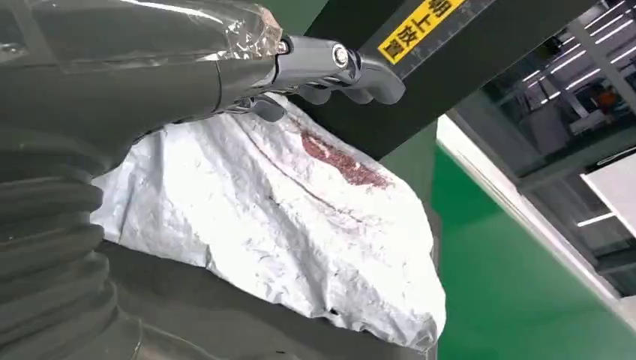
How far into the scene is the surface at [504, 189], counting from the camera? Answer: 2433 mm.
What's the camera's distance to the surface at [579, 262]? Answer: 2609 mm.
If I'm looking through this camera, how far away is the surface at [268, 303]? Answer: 233 mm.
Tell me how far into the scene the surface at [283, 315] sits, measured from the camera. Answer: 236 mm.
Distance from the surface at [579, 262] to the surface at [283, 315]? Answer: 3244 mm.
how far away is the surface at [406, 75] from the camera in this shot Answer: 292 mm.
